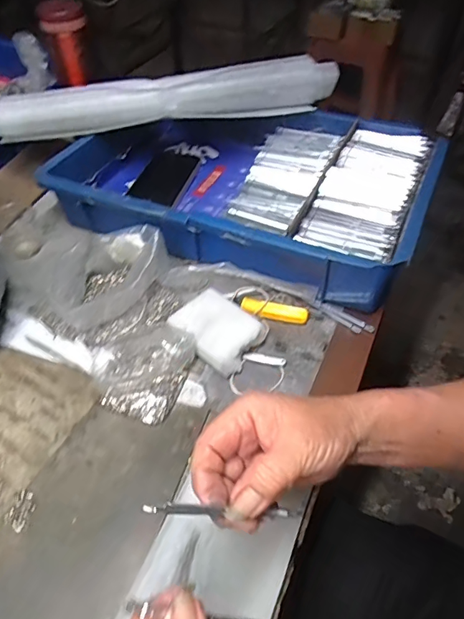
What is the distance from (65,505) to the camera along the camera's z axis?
0.358 metres

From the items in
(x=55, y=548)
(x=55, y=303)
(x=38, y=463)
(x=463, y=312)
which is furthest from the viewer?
(x=463, y=312)

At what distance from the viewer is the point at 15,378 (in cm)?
43.9

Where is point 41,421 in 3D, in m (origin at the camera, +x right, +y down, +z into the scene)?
(-0.168, 0.099, 0.407)

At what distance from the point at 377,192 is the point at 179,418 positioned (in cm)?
32.3

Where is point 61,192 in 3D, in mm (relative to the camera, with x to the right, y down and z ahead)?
(-194, -133, 527)

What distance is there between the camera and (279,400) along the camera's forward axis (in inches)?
10.80

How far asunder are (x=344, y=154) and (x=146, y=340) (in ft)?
1.073

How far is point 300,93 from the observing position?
23.58 inches

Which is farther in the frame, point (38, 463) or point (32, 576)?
point (38, 463)

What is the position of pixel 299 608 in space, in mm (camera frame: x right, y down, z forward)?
(58, 259, 400)

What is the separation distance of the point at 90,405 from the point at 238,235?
0.698ft

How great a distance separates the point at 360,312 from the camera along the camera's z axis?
0.480 metres

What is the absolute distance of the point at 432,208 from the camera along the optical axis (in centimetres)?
153.5

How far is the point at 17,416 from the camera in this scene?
0.410 metres

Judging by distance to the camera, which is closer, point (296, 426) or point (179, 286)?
point (296, 426)

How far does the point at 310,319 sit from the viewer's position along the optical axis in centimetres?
47.0

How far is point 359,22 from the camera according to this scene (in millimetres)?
1390

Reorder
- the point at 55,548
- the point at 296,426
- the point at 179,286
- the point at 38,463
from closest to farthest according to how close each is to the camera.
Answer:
the point at 296,426 < the point at 55,548 < the point at 38,463 < the point at 179,286

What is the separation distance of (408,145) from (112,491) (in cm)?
50.9

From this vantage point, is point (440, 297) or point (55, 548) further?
point (440, 297)

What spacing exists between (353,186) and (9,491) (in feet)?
1.468

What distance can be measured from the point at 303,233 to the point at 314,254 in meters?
0.048
